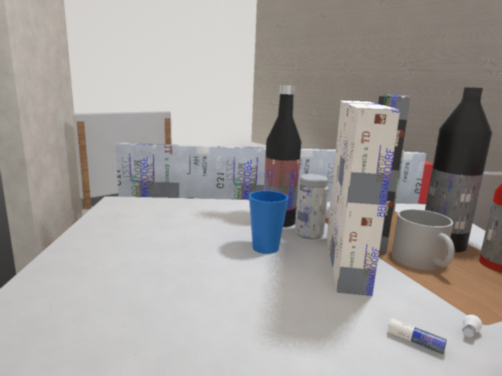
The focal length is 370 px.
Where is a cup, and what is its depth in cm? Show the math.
Location: (267, 219)
Edges: (268, 190), (268, 253)
Span in the image = 253 − 190 = 63 px
Actual span ≈ 12.0 cm
Distance from the camera = focal length × actual span ÷ span in the image = 370 × 12.0 ÷ 63 = 70.5 cm
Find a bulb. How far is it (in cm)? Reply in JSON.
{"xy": [471, 325], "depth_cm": 47.4}
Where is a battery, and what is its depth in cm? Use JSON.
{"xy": [417, 336], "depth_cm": 45.3}
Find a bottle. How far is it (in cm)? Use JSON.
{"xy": [460, 166], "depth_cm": 68.0}
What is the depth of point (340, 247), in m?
0.56
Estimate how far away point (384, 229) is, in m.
0.70
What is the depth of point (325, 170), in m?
1.13
